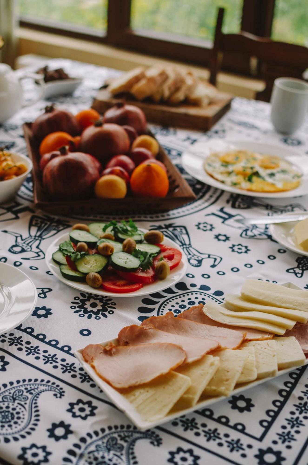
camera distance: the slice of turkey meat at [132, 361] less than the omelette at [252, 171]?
yes
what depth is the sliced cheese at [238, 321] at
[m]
0.892 m or so.
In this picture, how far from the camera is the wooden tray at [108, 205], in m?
1.143 m, roughly.
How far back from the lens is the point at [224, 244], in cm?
Maybe 111.4 cm.
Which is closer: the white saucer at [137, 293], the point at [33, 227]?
The closer one is the white saucer at [137, 293].
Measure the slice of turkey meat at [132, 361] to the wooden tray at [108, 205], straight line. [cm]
Close to 38.3 cm.
